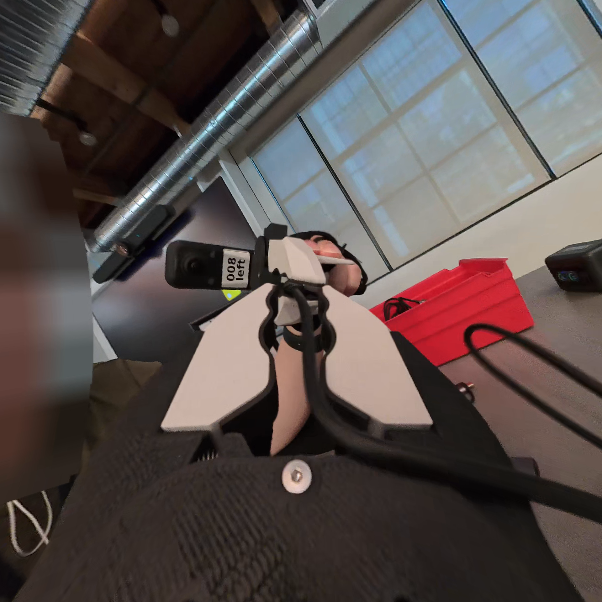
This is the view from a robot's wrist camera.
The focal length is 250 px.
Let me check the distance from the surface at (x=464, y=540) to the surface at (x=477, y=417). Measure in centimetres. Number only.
3.1

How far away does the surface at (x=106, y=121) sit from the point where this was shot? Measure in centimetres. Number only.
248.0

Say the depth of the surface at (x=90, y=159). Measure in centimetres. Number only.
266.4

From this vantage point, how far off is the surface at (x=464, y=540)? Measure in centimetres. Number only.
4.2

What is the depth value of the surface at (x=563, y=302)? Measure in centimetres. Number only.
36.8

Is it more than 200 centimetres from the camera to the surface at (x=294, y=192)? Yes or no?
Yes.

